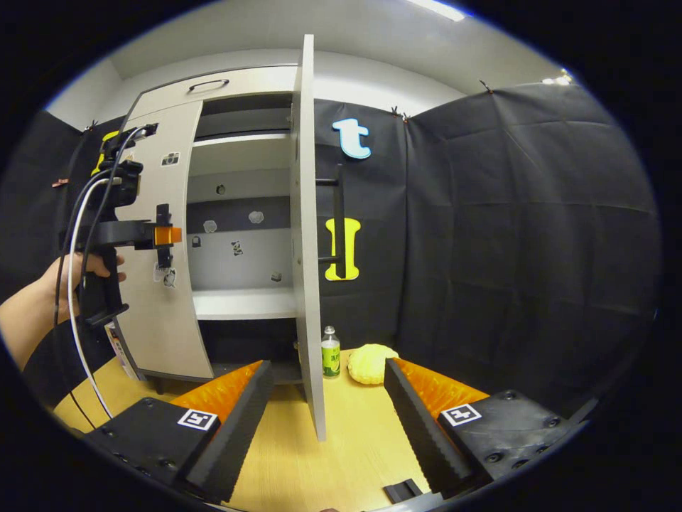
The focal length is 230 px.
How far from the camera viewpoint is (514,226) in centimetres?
61.9

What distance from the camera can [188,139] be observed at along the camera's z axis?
1.202ft

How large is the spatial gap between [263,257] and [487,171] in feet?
3.008

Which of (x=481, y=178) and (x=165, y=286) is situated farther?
(x=481, y=178)

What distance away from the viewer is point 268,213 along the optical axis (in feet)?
2.405

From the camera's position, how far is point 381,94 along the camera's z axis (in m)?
0.994

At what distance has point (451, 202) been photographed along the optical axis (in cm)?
86.6

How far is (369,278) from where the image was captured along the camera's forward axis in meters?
0.971

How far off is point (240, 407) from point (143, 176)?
1.751ft

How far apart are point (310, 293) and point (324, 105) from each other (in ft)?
3.482

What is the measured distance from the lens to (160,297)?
0.368 meters

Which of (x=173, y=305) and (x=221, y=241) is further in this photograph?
(x=221, y=241)

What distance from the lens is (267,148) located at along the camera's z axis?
509 mm

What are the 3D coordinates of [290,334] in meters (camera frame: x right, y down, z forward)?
(-0.181, 0.323, 0.764)

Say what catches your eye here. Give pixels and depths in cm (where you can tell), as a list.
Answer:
- wooden table [345, 455]
- small green-labelled bottle [329, 352]: 63.8 cm

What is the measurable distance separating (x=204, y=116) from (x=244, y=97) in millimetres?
163

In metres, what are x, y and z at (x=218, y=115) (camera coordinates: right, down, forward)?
(-0.359, -0.490, 0.490)

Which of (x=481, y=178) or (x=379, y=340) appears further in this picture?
(x=379, y=340)
